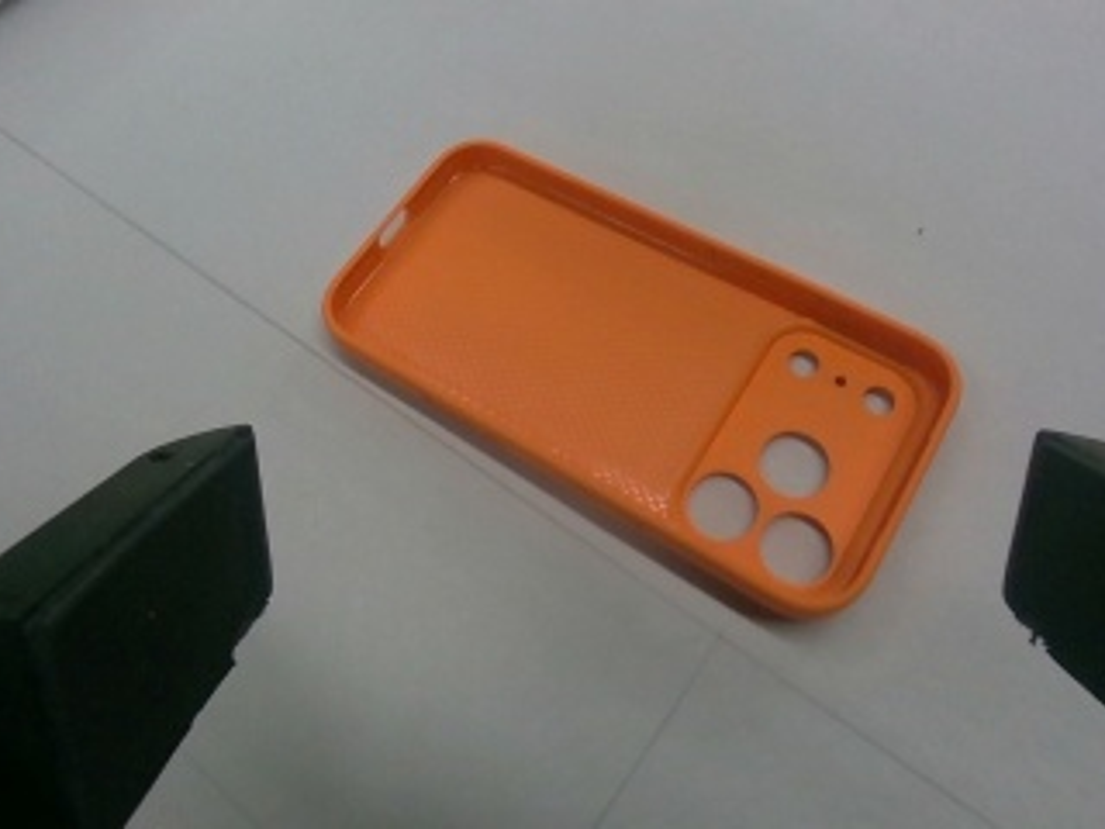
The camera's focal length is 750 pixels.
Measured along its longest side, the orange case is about 6 in.
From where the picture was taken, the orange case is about 8 in away.
